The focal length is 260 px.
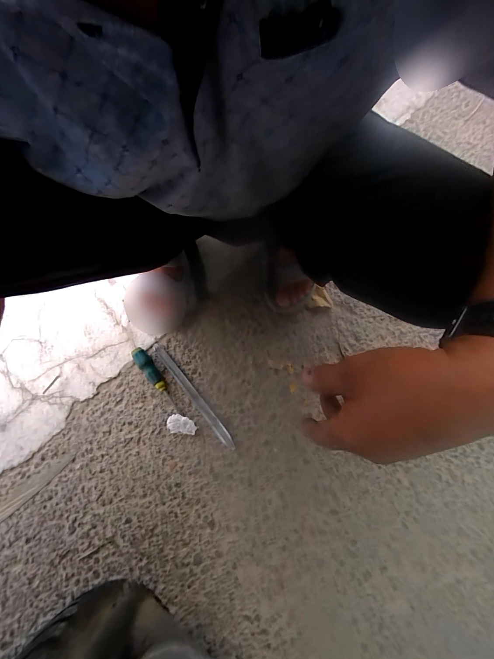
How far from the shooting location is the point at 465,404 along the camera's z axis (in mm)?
145

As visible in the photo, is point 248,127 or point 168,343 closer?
point 248,127

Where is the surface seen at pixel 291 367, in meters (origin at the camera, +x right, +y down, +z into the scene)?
(0.095, 0.082, 0.560)

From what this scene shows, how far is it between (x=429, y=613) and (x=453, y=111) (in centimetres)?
114.8

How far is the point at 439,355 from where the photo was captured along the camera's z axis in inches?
6.18

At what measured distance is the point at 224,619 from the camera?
45.4 centimetres

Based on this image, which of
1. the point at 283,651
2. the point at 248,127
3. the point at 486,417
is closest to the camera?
the point at 486,417

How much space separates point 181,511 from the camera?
0.497m

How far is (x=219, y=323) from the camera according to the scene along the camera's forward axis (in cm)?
58.1

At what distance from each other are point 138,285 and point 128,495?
1.367ft

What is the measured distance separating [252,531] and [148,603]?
0.609 ft

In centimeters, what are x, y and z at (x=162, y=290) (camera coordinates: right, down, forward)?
(-18.2, -8.4, 56.6)

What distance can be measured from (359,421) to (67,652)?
0.354 meters

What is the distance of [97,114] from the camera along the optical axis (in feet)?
0.529

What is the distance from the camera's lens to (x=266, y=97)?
159 millimetres

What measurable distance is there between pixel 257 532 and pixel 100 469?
1.074 ft

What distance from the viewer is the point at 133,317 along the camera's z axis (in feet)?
1.830

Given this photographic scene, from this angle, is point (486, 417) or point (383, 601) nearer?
point (486, 417)

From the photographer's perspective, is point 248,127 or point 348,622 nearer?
point 248,127

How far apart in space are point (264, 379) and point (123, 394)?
11.86 inches

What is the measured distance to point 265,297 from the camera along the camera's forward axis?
1.952 ft

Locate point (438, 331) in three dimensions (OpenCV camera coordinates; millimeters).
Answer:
(415, 5, 566)

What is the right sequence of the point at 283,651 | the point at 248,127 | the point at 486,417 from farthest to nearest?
the point at 283,651 > the point at 248,127 > the point at 486,417
